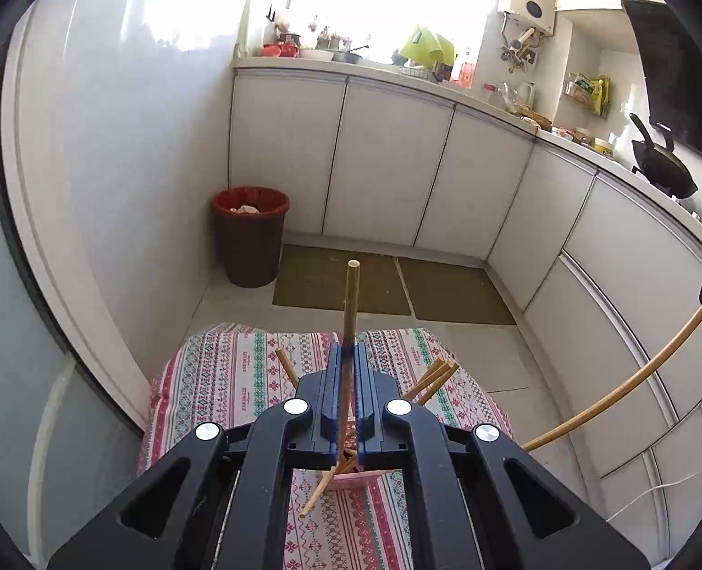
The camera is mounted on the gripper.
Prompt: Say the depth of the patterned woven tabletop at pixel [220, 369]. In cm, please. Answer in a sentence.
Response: The camera is separated from the patterned woven tabletop at pixel [220, 369] by 42.7 centimeters.

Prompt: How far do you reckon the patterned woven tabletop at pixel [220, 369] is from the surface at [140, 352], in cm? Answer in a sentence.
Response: The patterned woven tabletop at pixel [220, 369] and the surface at [140, 352] sit about 25.9 centimeters from each other.

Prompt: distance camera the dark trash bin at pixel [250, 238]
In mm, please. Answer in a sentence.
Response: The dark trash bin at pixel [250, 238] sits 844 millimeters from the camera.

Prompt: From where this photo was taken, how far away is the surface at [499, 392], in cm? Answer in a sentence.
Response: The distance from the camera to the surface at [499, 392] is 79.3 centimeters.

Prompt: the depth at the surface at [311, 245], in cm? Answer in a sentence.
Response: Relative to the camera, the surface at [311, 245] sits at a depth of 122.2 centimeters.

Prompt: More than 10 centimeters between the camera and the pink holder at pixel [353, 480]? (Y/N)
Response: Y

